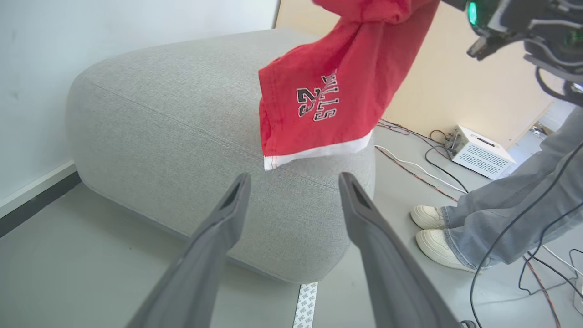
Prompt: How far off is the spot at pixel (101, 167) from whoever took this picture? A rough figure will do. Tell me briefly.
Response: 15 in or so.

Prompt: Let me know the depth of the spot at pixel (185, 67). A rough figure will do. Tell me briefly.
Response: It's 15 in away.

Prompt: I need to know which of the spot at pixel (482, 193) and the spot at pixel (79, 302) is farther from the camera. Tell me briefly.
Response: That would be the spot at pixel (482, 193).

